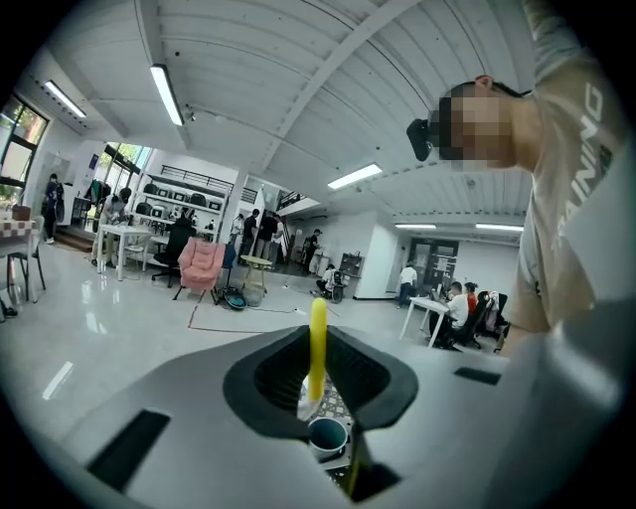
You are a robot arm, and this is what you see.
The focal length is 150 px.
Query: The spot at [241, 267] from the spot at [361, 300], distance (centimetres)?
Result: 351 centimeters
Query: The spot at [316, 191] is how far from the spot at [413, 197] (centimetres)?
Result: 252 centimeters
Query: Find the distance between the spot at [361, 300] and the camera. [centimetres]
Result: 438 centimeters
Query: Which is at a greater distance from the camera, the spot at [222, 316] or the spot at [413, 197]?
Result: the spot at [413, 197]
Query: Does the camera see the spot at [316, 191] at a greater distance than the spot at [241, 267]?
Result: yes
